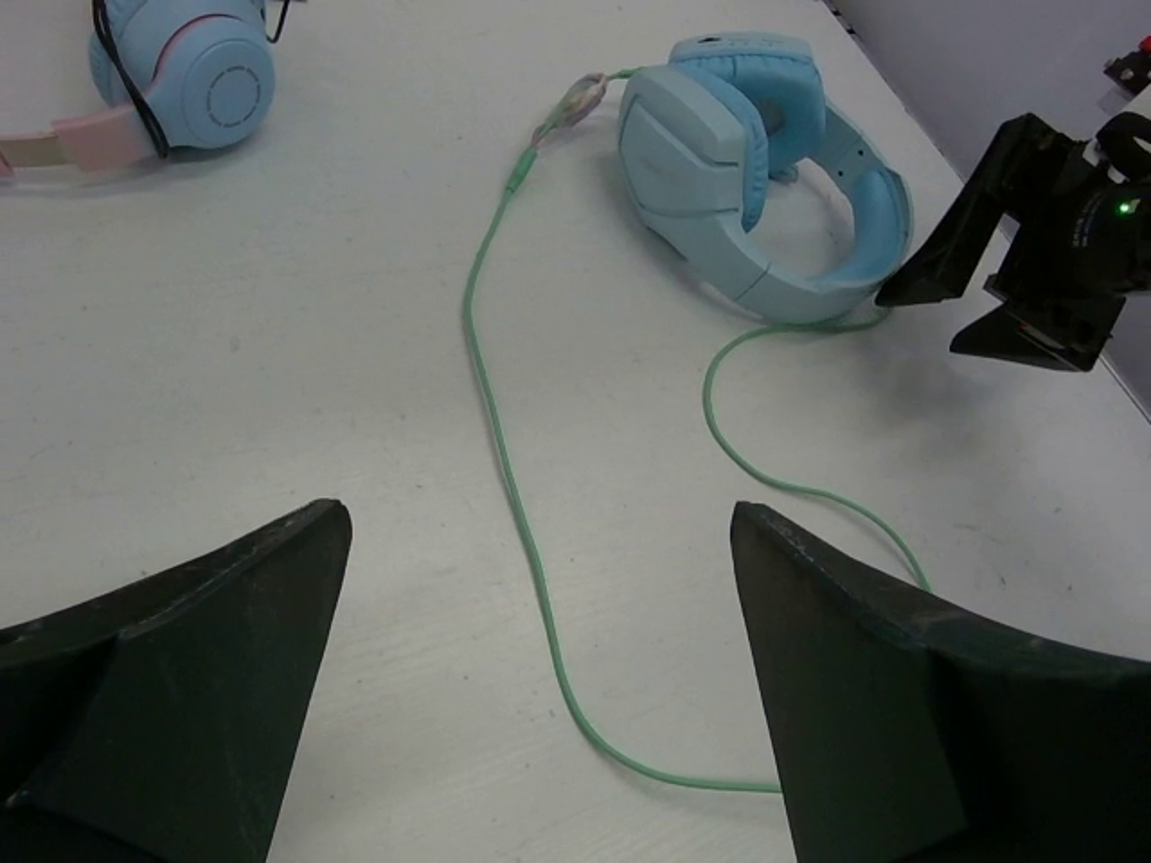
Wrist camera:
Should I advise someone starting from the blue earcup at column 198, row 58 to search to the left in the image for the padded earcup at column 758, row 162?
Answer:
no
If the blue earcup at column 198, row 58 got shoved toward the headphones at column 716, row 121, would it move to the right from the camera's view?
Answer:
yes
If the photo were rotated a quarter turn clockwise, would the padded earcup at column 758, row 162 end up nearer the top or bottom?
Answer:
bottom
